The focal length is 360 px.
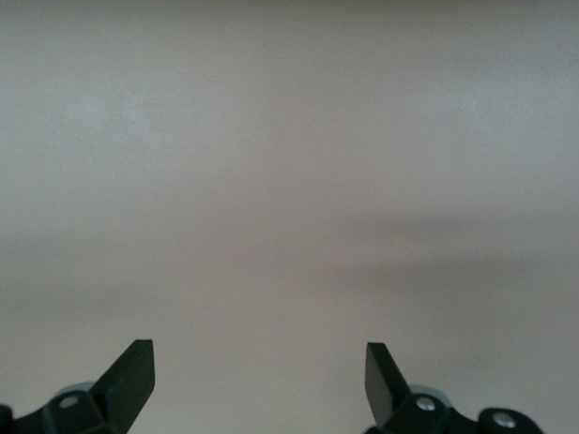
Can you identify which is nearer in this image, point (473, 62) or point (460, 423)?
point (460, 423)

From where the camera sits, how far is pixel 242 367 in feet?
1.907

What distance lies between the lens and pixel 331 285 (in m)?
0.558

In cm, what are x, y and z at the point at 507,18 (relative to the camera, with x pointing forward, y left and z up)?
(49.5, -29.8, 27.3)

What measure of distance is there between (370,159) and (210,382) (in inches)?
17.07

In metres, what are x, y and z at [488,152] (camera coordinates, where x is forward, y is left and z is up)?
(0.525, -0.288, 0.094)

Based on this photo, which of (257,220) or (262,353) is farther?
(262,353)

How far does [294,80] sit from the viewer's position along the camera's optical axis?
509 mm

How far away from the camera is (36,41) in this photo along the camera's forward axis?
0.500 metres

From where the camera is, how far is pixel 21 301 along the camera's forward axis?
563 millimetres

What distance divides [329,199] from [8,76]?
489 mm

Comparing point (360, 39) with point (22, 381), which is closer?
point (360, 39)

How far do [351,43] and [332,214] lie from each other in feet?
0.789

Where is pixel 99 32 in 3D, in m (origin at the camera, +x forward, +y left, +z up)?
(0.498, 0.264, 0.257)

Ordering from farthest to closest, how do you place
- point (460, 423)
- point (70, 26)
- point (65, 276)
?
point (65, 276), point (70, 26), point (460, 423)

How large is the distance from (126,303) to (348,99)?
456 millimetres

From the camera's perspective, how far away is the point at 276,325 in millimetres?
569

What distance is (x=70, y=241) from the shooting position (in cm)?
54.7

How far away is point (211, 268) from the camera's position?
55.4cm

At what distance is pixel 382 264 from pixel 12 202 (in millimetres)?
565

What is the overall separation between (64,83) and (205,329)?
417 mm

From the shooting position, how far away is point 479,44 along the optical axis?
0.501m

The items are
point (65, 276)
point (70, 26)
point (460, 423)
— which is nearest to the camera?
point (460, 423)
